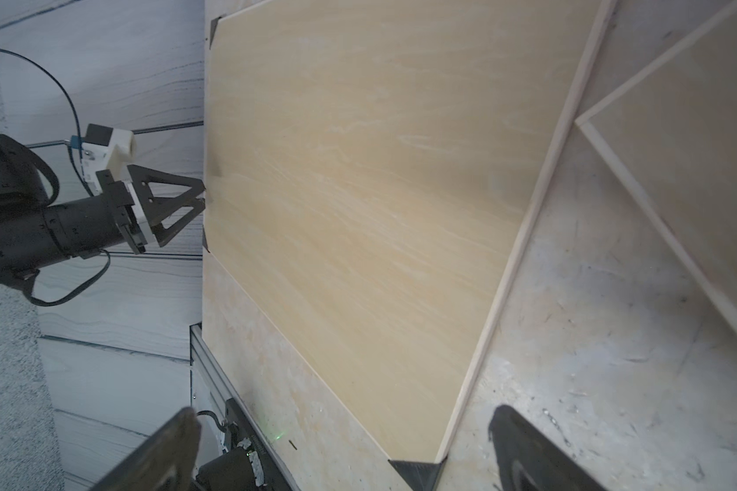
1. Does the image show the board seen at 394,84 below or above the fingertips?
Above
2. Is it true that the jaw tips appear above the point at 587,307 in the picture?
No
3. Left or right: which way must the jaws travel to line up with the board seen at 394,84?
Right
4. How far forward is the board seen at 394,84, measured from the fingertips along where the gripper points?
0.156 m
